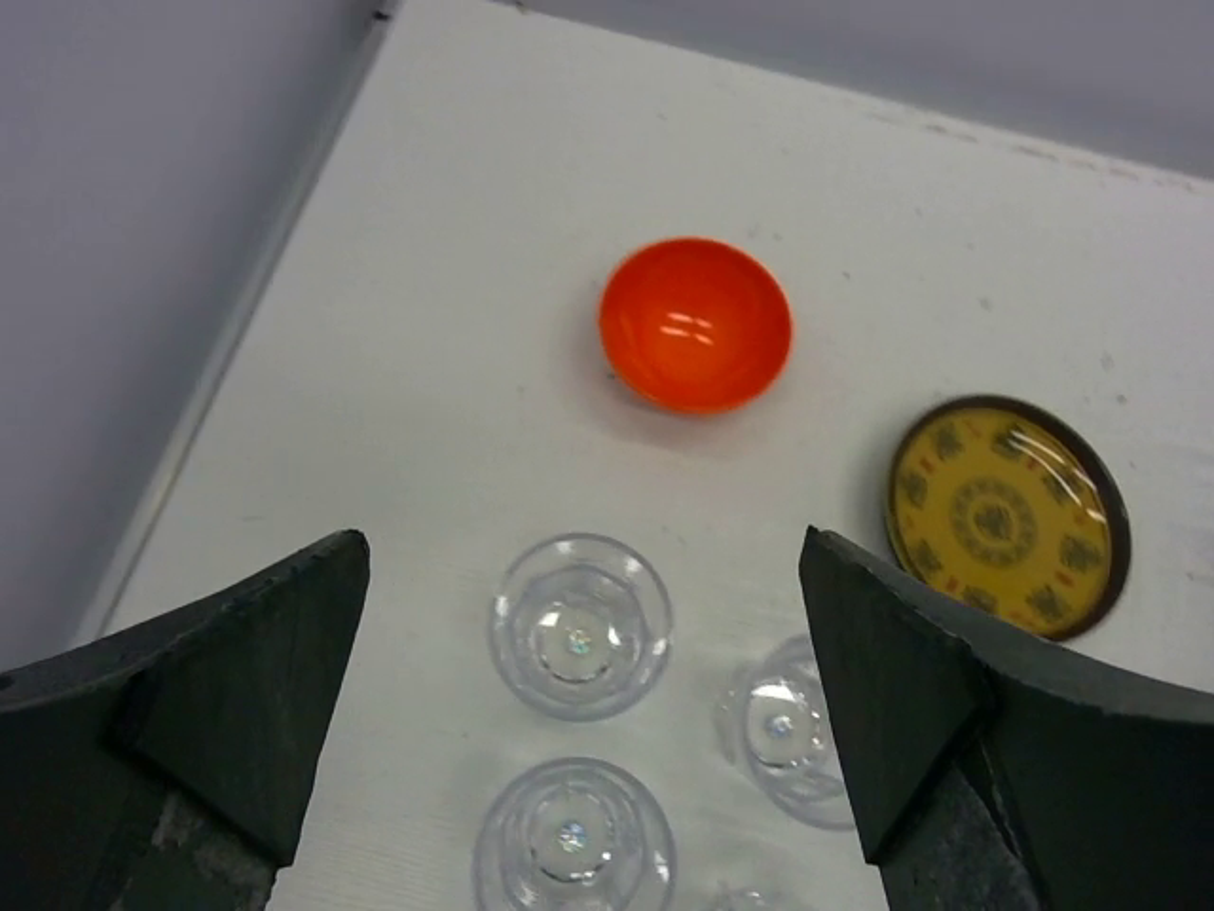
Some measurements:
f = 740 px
[request] how wide would u say the small orange-red bowl is
Answer in a sentence.
[reply] Width-wise, the small orange-red bowl comes in at 112 mm.
